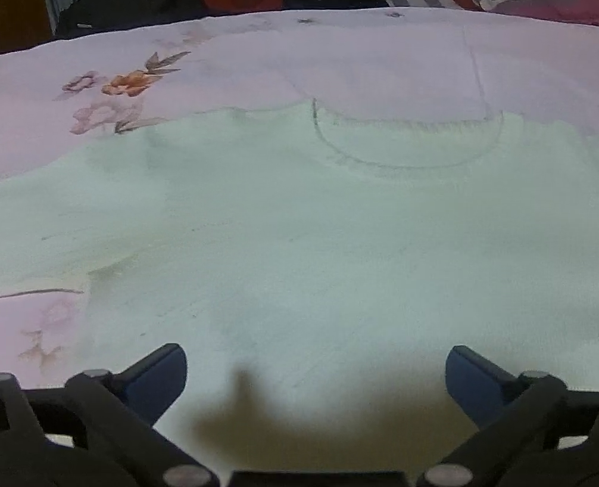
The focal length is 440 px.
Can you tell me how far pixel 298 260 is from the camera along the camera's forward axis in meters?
0.247

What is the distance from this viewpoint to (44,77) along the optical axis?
0.424 m

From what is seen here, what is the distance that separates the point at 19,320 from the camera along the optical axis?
9.18 inches

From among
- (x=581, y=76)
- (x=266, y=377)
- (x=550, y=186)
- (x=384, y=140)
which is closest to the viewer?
(x=266, y=377)

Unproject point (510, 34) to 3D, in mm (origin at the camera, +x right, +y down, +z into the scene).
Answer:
(235, -237, 419)

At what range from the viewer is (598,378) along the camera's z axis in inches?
7.14

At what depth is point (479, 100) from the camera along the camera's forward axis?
1.114 feet

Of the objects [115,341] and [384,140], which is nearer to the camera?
[115,341]

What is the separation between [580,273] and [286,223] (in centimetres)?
18.0

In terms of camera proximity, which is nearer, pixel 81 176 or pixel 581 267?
pixel 581 267

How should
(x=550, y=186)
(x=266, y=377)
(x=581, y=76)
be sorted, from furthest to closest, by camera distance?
(x=581, y=76), (x=550, y=186), (x=266, y=377)

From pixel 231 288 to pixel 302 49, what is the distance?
10.73 inches

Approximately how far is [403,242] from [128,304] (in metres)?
0.160

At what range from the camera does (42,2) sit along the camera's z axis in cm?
160.0

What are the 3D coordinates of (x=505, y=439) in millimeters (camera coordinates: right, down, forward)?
(37, 36, 70)

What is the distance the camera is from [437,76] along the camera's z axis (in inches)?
14.30

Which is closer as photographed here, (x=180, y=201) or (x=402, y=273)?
(x=402, y=273)

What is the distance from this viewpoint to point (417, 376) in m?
0.197

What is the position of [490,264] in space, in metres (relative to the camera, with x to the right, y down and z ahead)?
(0.107, 0.012, 0.233)

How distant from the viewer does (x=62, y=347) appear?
220 mm

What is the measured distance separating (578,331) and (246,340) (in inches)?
6.94

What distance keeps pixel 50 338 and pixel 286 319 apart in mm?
139

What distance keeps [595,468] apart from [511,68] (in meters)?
0.412
